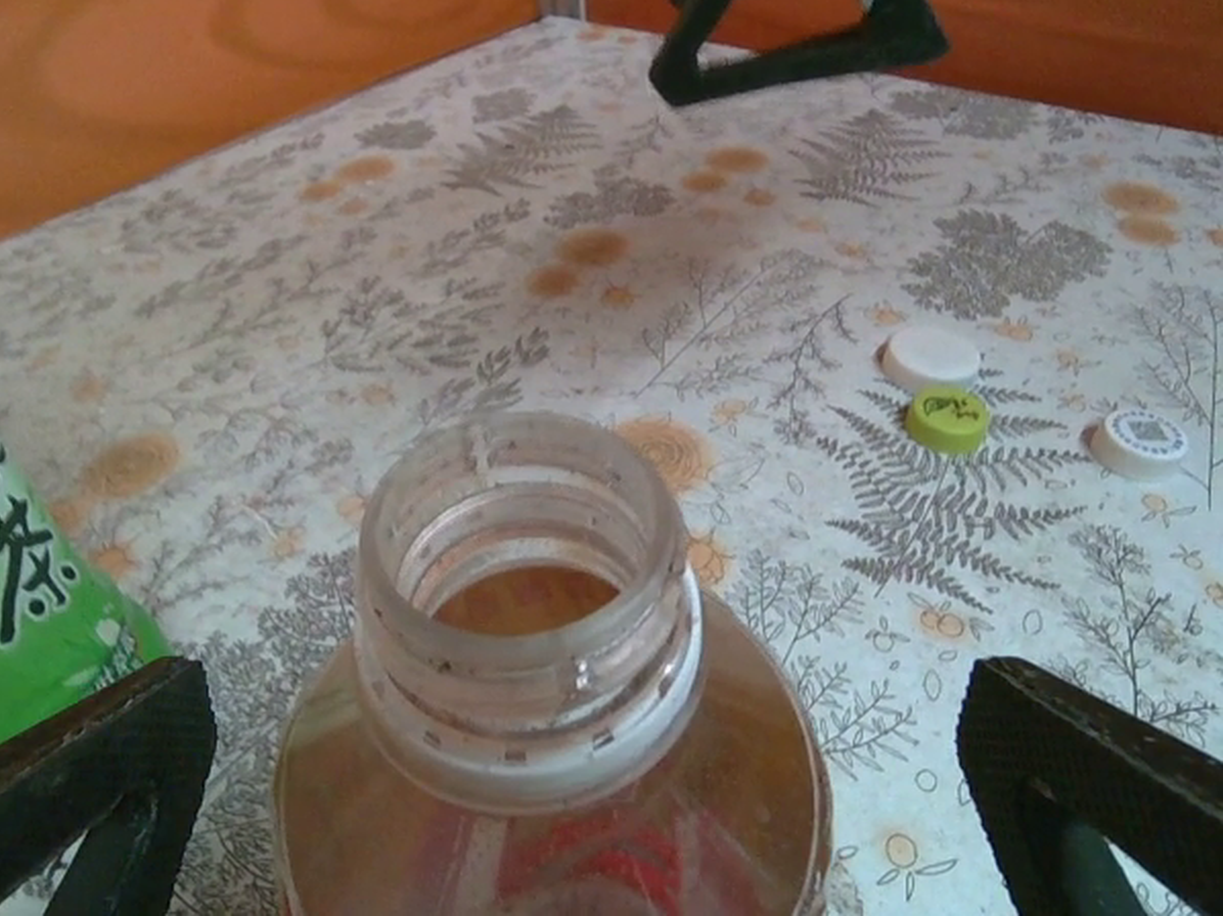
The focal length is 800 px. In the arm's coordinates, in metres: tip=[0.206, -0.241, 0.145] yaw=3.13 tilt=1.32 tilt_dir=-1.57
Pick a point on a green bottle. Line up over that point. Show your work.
Green bottle: at (25, 628)
Going straight down, the gripper lands: below the image
Error right in the image ≈ -0.134 m
Error up in the image ≈ 0.057 m
Image right, in the arm's axes = (cos(yaw), sin(yaw)) = (cos(3.13), sin(3.13)) = (-1.000, 0.012)
Image up, in the arm's axes = (-sin(yaw), cos(yaw)) = (-0.012, -1.000)
Move = error right × image right + error up × image up = -0.134 × (-1.000, 0.012) + 0.057 × (-0.012, -1.000) = (0.133, -0.059) m
New position = tip + move = (0.206, -0.241) + (0.133, -0.059) = (0.339, -0.300) m
Distance to move = √(0.133² + (-0.059)²) = 0.145 m
Already lined up (within 0.02 m)? 0.145 ≥ 0.02, so no
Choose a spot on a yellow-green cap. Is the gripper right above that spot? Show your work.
Yellow-green cap: at (947, 420)
Going straight down, the gripper lands: below the image
Error right in the image ≈ 0.143 m
Error up in the image ≈ 0.193 m
Image right, in the arm's axes = (cos(yaw), sin(yaw)) = (cos(3.13), sin(3.13)) = (-1.000, 0.012)
Image up, in the arm's axes = (-sin(yaw), cos(yaw)) = (-0.012, -1.000)
Move = error right × image right + error up × image up = 0.143 × (-1.000, 0.012) + 0.193 × (-0.012, -1.000) = (-0.145, -0.191) m
New position = tip + move = (0.206, -0.241) + (-0.145, -0.191) = (0.061, -0.432) m
Distance to move = √((-0.145)² + (-0.191)²) = 0.240 m
Lined up (within 0.02 m)? 0.240 ≥ 0.02, so no
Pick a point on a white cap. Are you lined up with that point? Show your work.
White cap: at (1138, 444)
Going straight down, the gripper lands: below the image
Error right in the image ≈ 0.207 m
Error up in the image ≈ 0.172 m
Image right, in the arm's axes = (cos(yaw), sin(yaw)) = (cos(3.13), sin(3.13)) = (-1.000, 0.012)
Image up, in the arm's axes = (-sin(yaw), cos(yaw)) = (-0.012, -1.000)
Move = error right × image right + error up × image up = 0.207 × (-1.000, 0.012) + 0.172 × (-0.012, -1.000) = (-0.209, -0.170) m
New position = tip + move = (0.206, -0.241) + (-0.209, -0.170) = (-0.003, -0.411) m
Distance to move = √((-0.209)² + (-0.170)²) = 0.269 m
Lined up (within 0.02 m)? 0.269 ≥ 0.02, so no
